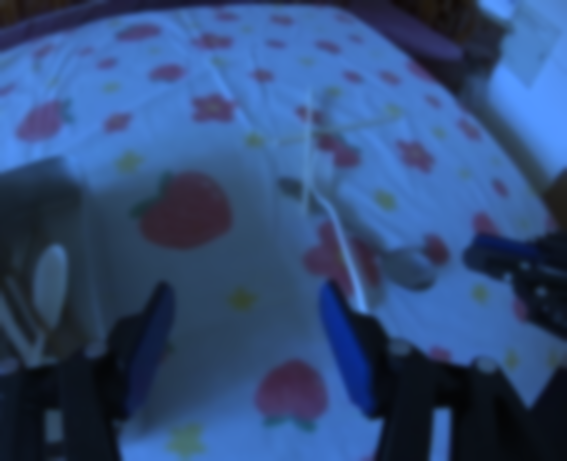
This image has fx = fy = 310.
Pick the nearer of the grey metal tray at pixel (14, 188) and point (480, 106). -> The grey metal tray at pixel (14, 188).
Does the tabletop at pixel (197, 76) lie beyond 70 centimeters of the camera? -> No.
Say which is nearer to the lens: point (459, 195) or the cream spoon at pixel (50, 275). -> The cream spoon at pixel (50, 275).
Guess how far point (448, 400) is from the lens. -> 6.9 centimeters.
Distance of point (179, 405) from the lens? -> 17.4 centimeters.
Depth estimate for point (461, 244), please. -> 29.2 centimeters.
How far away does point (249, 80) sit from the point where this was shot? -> 36.8 centimeters.
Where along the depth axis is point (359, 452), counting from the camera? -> 17.6 centimeters.
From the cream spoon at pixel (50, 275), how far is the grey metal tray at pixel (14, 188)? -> 8.8 centimeters.
